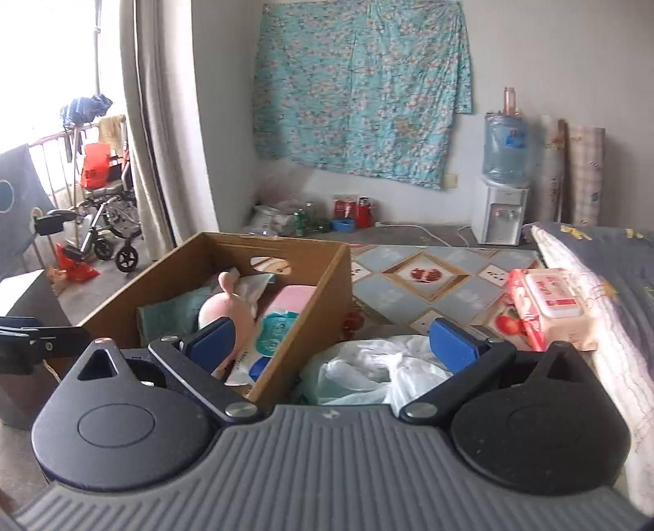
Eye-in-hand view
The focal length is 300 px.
Distance of the patterned desk seen at (413, 294) from the lens?
Options: 103.3 centimeters | 16.5 centimeters | 56.1 centimeters | 30.4 centimeters
56.1 centimeters

Say which is more distant from the camera: the crumpled white plastic bag seen at (368, 372) or the surface at (462, 445).
Options: the crumpled white plastic bag seen at (368, 372) | the surface at (462, 445)
the crumpled white plastic bag seen at (368, 372)

distance from camera to the surface at (357, 117)?
Options: 265.4 centimeters | 172.0 centimeters
172.0 centimeters

What's the distance between the patterned desk seen at (413, 294) and the crumpled white plastic bag seen at (368, 372)?
Options: 42.5 centimeters | 21.1 centimeters | 60.4 centimeters | 30.0 centimeters
30.0 centimeters

What is the distance between the camera and the surface at (363, 188)?
Options: 365.7 centimeters | 101.3 centimeters | 53.3 centimeters | 192.5 centimeters
192.5 centimeters

I need to know which of the surface at (182, 133) and the surface at (87, 142) is farther from the camera.
Options: the surface at (182, 133) | the surface at (87, 142)
the surface at (87, 142)

